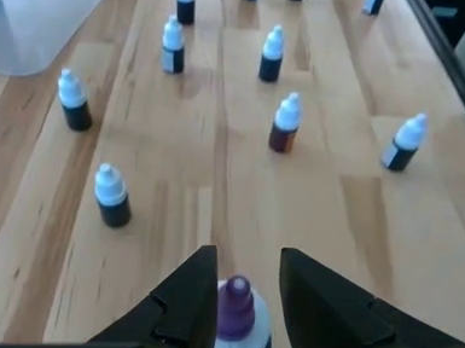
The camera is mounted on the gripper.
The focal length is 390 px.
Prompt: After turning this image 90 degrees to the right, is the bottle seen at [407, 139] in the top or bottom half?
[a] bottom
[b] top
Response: [a] bottom

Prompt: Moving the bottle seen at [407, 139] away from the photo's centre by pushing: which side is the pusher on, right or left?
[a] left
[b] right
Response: [a] left

